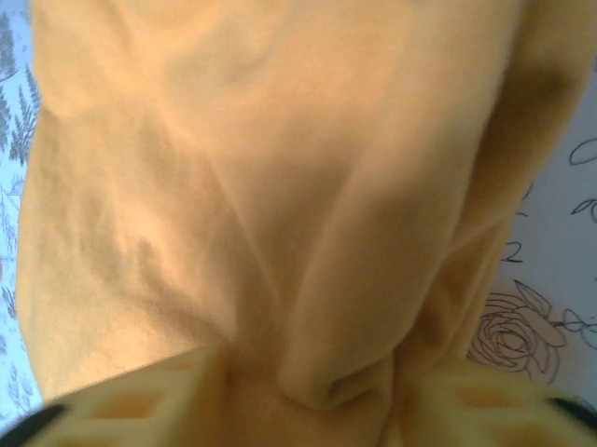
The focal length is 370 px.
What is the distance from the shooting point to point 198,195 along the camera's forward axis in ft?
0.32

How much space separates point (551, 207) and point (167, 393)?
0.09 metres

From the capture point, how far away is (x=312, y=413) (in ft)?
0.25

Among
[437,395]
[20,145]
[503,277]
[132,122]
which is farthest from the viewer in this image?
[20,145]

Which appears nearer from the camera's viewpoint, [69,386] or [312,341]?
[312,341]

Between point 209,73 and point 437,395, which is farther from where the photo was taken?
point 209,73

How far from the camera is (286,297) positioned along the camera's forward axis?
8.1cm

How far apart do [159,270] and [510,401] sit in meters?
0.09

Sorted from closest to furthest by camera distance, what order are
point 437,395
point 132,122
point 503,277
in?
point 437,395
point 503,277
point 132,122

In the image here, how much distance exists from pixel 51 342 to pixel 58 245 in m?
0.03

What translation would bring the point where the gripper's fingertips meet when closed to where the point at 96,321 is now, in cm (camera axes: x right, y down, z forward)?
(-6.5, -0.5, 1.8)

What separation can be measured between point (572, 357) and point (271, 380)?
6.8 cm

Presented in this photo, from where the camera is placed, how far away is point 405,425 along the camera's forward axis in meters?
0.08

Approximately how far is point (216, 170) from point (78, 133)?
0.07m

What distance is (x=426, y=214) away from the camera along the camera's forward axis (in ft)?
0.21

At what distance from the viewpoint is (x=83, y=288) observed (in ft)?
0.38

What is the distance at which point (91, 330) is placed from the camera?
0.370 feet

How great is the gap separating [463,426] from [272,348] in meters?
0.04

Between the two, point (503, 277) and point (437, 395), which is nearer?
point (437, 395)

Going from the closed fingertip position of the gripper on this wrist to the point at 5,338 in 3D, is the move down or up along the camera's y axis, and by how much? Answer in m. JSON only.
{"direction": "down", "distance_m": 0.057}

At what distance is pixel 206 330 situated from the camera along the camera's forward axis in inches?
3.69

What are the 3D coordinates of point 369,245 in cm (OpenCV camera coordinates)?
(1.3, 0.4, 6.7)

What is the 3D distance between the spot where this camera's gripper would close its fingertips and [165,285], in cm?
4.4

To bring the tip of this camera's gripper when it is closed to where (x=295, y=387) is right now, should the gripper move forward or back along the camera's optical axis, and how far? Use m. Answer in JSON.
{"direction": "back", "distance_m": 0.018}

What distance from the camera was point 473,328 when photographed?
0.09 meters

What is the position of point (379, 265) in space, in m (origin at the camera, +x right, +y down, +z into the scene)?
(0.014, 0.008, 0.066)

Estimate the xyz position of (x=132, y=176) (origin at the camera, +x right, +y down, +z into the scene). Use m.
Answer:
(-0.052, -0.014, 0.111)
